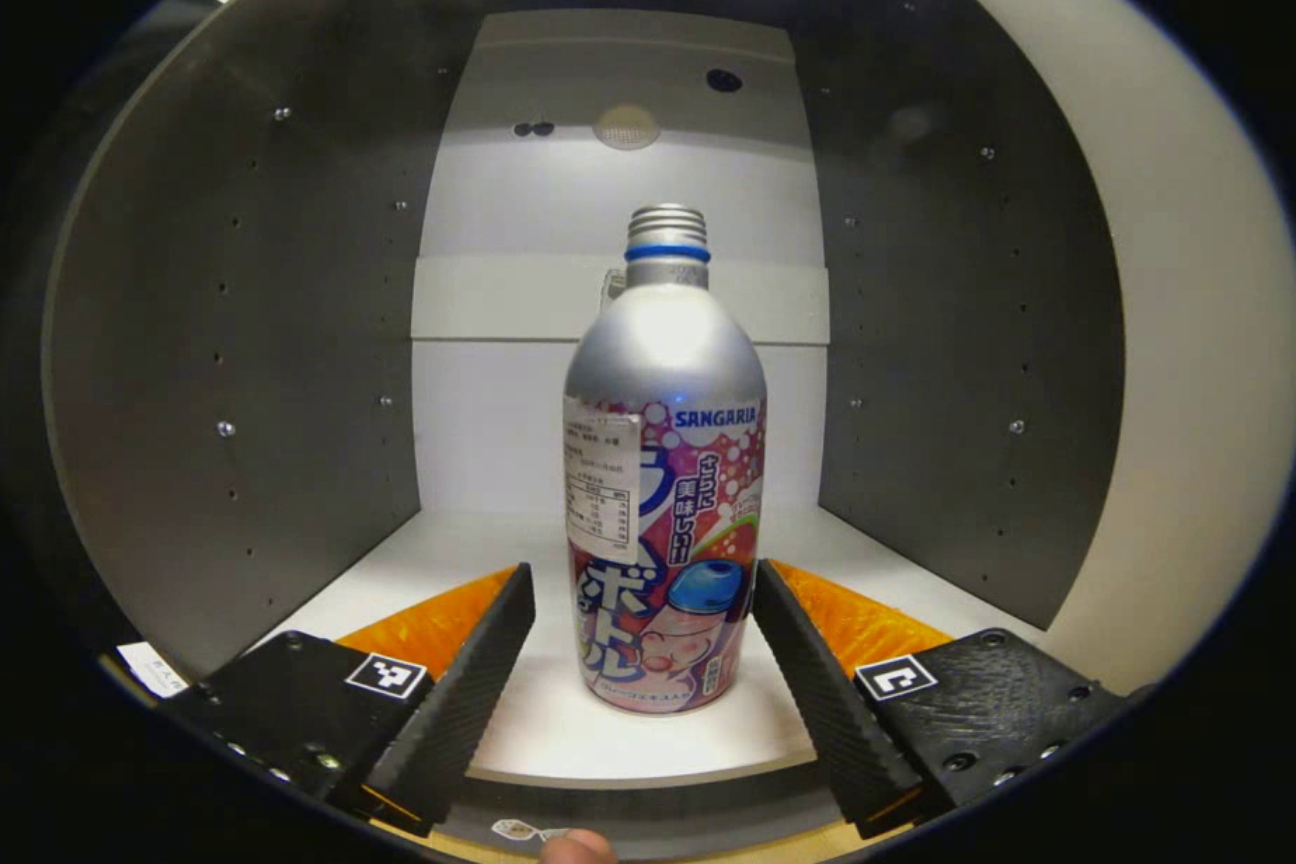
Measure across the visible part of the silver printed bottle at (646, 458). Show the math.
Actual span ~ 5.2 cm
Opposite edges: (564, 458), (762, 458)
Apparent span = 762 - 564 = 198 px
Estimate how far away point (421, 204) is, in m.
0.31
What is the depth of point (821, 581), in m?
0.12
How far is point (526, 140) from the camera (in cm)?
33.0
